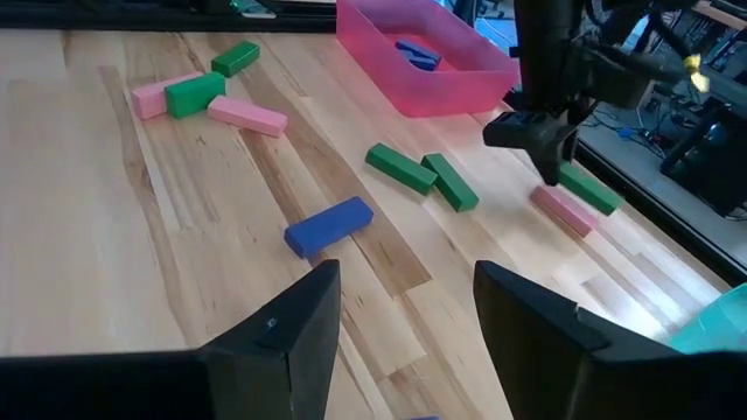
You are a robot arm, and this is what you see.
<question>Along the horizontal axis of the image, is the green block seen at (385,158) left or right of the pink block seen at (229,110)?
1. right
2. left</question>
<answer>1</answer>
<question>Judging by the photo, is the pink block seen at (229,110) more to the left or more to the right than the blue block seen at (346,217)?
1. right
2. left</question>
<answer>2</answer>
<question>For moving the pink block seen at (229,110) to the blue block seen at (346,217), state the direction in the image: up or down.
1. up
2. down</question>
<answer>2</answer>
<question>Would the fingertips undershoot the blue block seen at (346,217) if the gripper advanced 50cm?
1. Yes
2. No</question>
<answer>2</answer>
